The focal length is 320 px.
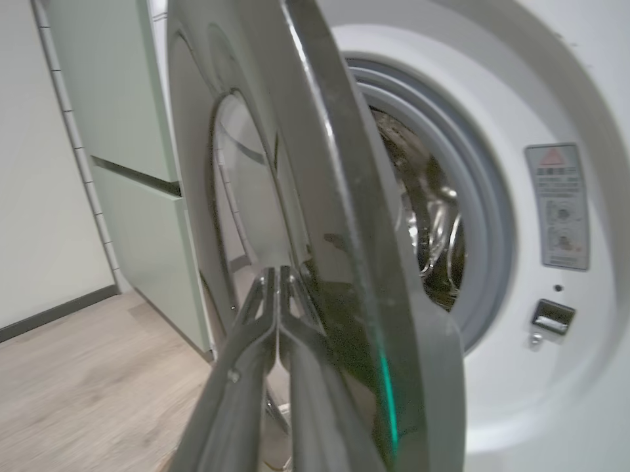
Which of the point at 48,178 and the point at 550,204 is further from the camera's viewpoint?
the point at 48,178

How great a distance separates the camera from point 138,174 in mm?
655

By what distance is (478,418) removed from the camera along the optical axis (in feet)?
1.022

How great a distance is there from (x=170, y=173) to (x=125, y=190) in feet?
0.801

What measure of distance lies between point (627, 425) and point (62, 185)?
1.257 metres

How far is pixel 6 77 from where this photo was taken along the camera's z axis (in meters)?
0.752

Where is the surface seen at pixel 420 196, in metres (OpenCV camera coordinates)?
(0.086, -0.032, 0.275)

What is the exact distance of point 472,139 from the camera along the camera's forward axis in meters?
0.229

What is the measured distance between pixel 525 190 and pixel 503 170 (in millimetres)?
19

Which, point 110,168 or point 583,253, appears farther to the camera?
point 110,168

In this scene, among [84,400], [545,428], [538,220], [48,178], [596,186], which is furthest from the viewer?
[48,178]

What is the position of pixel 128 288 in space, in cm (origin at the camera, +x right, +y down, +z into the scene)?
(-71.0, 20.0, 114.6)

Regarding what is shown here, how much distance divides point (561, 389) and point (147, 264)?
2.536 ft

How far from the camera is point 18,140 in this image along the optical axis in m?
0.810

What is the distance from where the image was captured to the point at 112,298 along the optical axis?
1110 mm

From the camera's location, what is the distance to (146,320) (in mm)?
987

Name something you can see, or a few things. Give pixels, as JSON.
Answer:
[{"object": "door", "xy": [321, 164]}]

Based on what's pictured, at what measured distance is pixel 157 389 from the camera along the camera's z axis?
74.7cm
